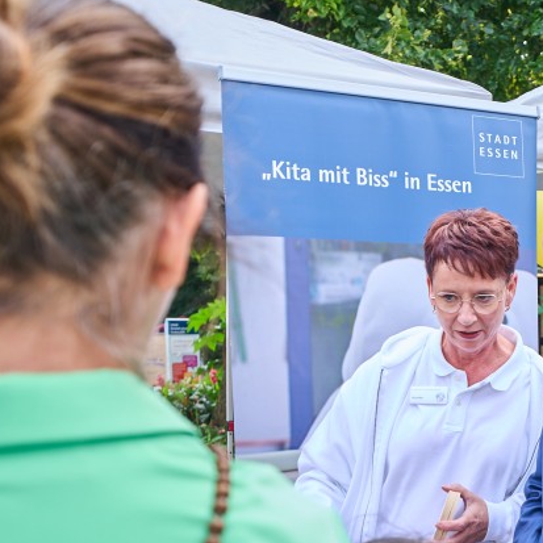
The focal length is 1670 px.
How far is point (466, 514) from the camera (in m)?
3.006
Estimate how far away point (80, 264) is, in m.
1.638
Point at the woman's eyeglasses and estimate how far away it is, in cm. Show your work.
Location: (458, 303)
Edges: (431, 301), (500, 303)
Apparent size = sqrt((500 - 431)**2 + (303 - 301)**2) = 69 px
True size ~ 12.7 cm
Distance from the camera = focal length * true size / apparent size = 1670 * 12.7 / 69 = 307.4 cm
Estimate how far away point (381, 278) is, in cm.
349.1
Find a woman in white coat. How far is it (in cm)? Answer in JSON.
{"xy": [442, 422], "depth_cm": 310.2}
